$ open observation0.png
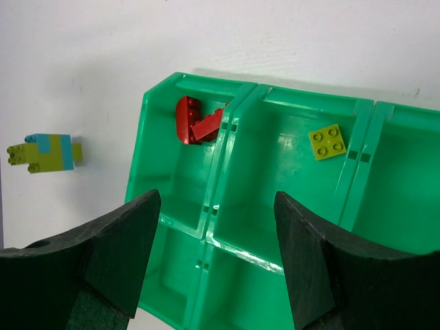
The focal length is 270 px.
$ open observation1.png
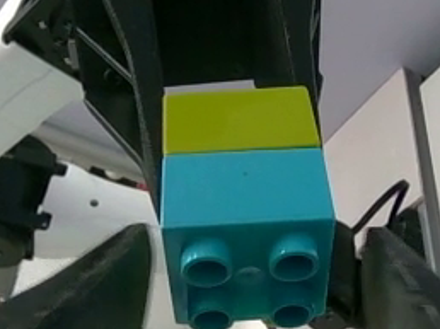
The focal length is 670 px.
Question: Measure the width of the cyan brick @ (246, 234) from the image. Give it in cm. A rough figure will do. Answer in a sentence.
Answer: A grasp on the cyan brick @ (246, 234) requires a jaw opening of about 3 cm.

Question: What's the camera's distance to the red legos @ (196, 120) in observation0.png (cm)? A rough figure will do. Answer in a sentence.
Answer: From where the picture was taken, the red legos @ (196, 120) in observation0.png is about 36 cm away.

